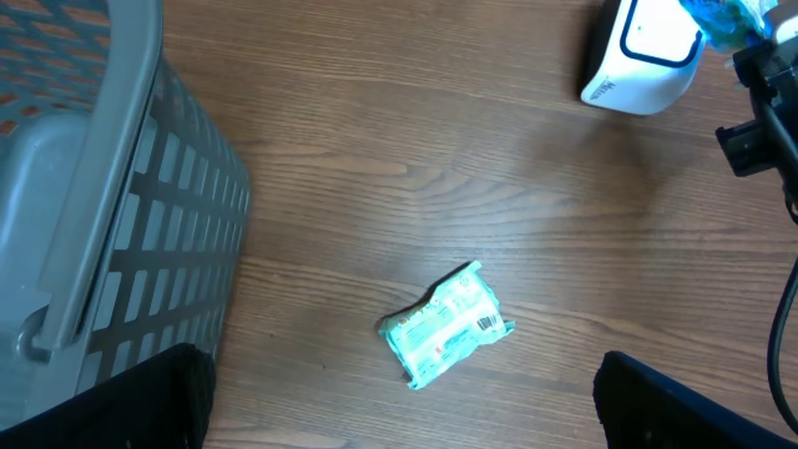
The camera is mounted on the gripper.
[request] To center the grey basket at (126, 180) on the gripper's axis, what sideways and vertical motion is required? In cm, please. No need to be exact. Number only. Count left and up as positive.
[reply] 10, 2
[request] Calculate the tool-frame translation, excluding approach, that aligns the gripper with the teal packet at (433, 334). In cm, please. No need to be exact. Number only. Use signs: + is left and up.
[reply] -3, -19
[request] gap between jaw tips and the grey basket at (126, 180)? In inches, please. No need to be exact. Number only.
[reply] 5
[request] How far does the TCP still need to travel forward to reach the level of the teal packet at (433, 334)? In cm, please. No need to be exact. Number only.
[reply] 23
